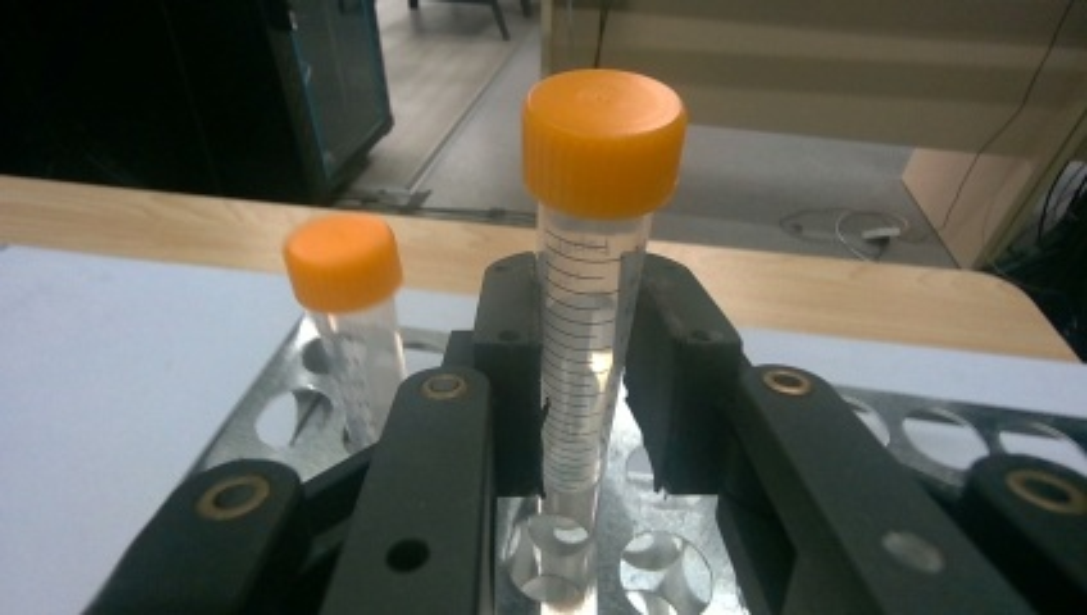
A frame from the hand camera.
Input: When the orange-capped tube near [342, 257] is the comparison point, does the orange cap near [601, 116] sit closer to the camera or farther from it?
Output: Closer.
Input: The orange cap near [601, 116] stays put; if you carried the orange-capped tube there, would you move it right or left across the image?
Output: Right.
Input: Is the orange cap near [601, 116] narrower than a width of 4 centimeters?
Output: Yes.
